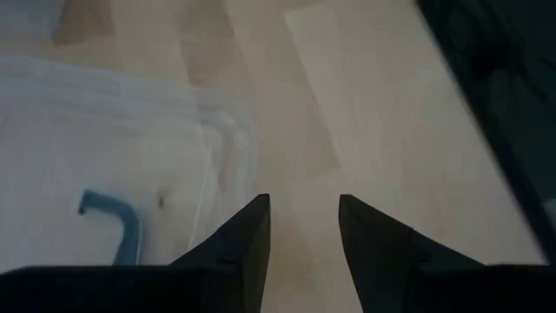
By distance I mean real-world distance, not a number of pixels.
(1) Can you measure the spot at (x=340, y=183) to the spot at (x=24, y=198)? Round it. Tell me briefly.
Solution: Around 21 centimetres, point to point.
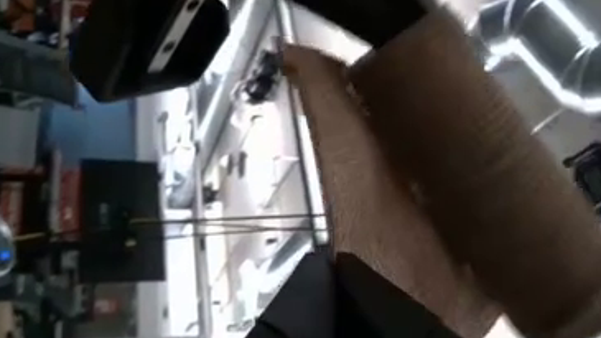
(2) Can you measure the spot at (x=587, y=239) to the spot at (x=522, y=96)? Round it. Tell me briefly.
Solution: Around 281 centimetres, point to point.
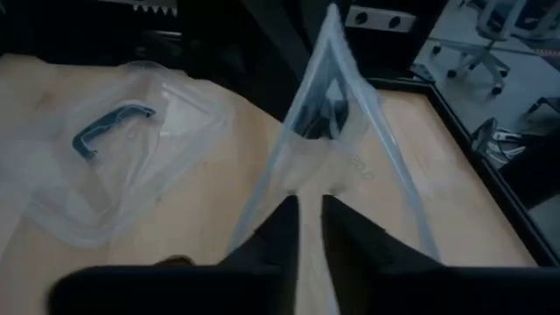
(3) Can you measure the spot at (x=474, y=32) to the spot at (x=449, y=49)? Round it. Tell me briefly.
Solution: Around 73 centimetres, point to point.
